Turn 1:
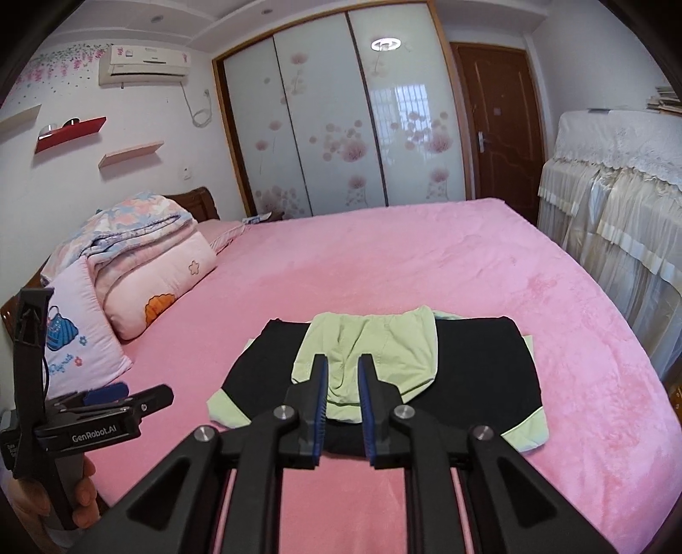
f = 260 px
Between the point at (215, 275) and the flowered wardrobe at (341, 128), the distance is 1.7 m.
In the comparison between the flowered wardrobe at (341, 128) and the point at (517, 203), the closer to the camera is the flowered wardrobe at (341, 128).
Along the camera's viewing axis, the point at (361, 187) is 2.2 m out.
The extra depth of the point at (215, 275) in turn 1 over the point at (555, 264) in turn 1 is 0.5 m.
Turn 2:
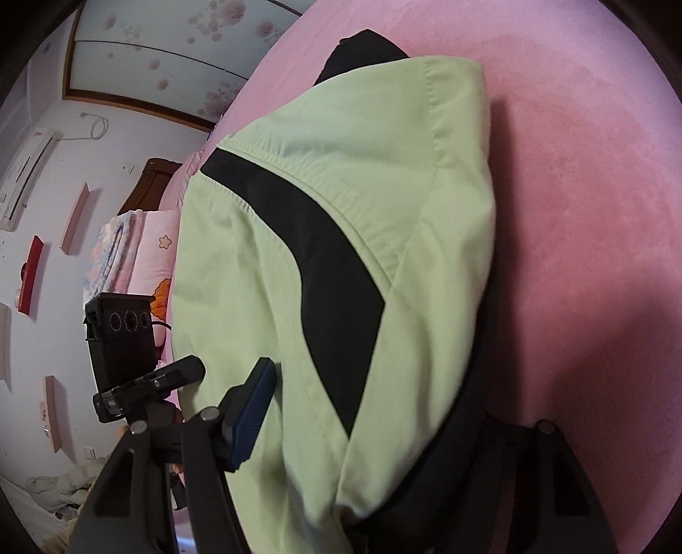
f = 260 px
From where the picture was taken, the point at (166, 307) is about 0.9 m away.
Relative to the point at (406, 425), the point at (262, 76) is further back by 0.5 m.
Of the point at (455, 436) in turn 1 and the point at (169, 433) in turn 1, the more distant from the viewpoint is the point at (169, 433) in turn 1.
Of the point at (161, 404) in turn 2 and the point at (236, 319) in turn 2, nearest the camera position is the point at (236, 319) in turn 2.
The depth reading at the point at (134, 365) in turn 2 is 0.2 m.
